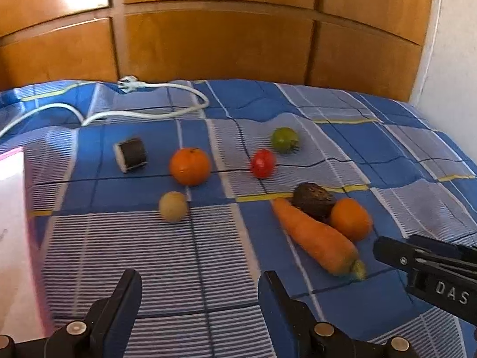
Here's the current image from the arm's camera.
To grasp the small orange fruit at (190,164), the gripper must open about 0.04 m.
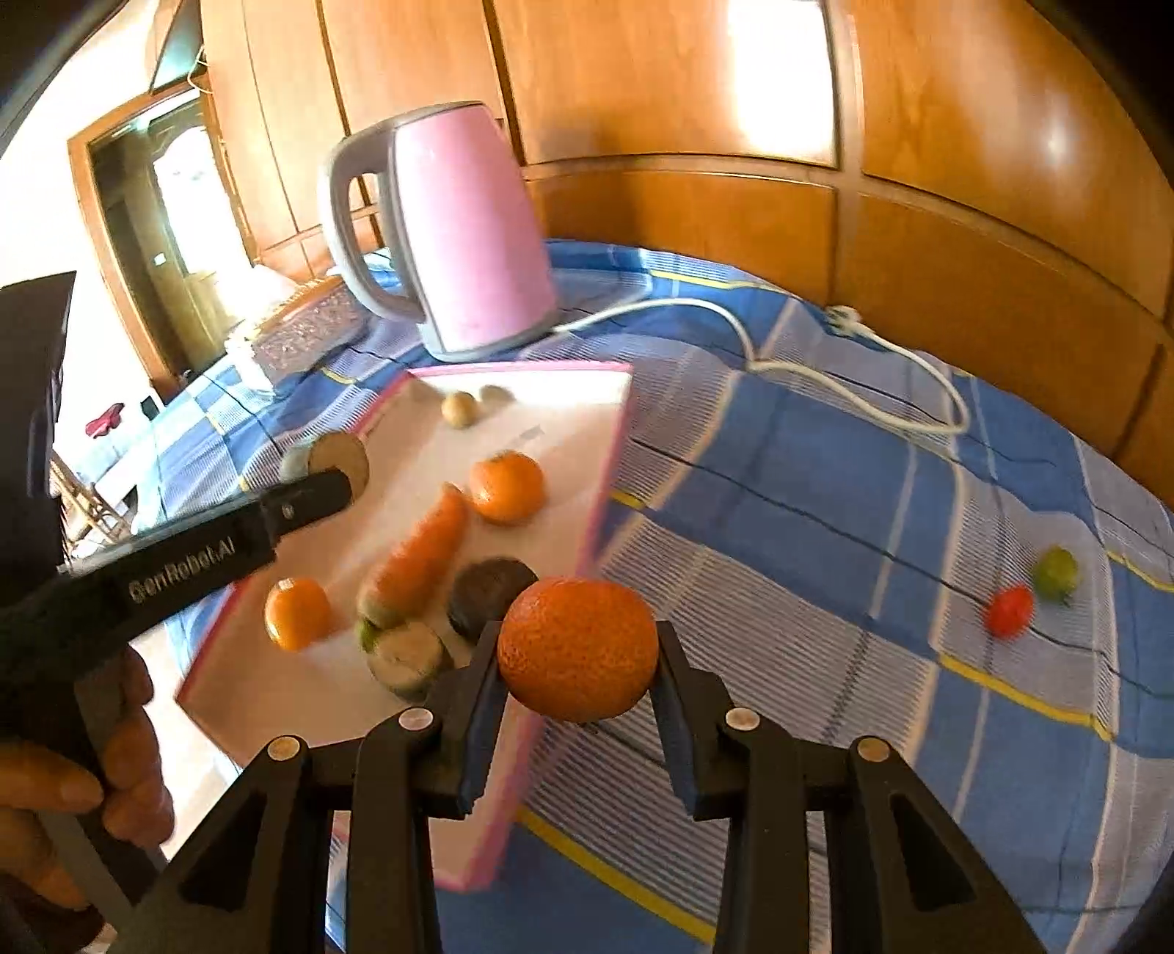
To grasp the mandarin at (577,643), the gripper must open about 0.04 m.
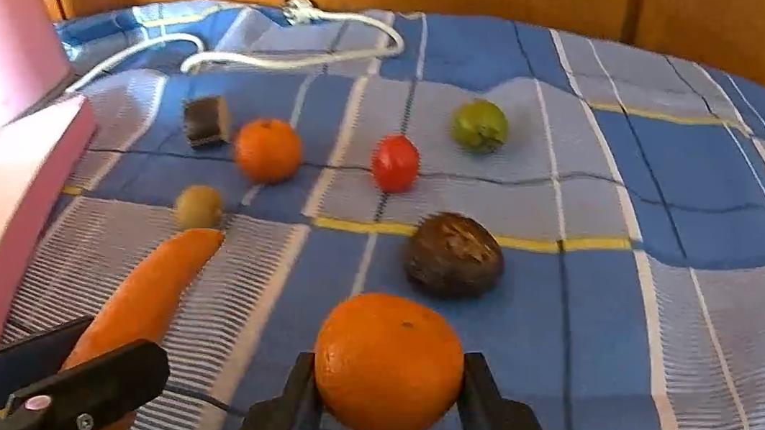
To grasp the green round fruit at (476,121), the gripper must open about 0.03 m.
